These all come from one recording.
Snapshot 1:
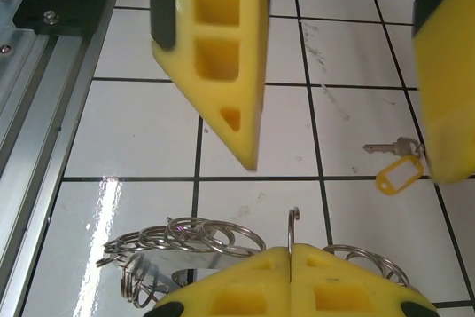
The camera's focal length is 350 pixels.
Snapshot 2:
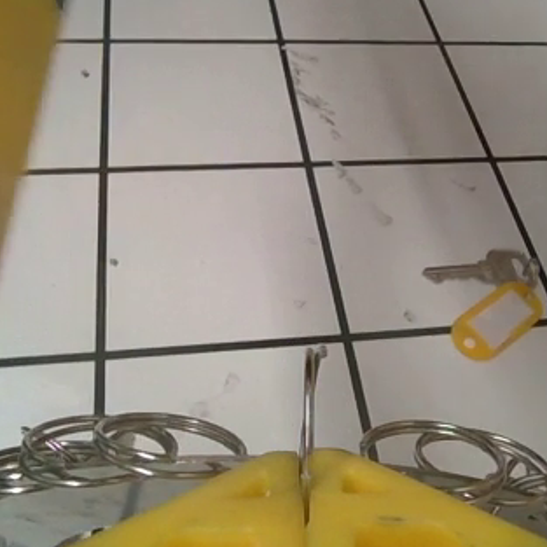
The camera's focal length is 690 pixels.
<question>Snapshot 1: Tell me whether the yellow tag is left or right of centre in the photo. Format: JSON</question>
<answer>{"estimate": "right"}</answer>
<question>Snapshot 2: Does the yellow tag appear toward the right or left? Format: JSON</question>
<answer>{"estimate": "right"}</answer>
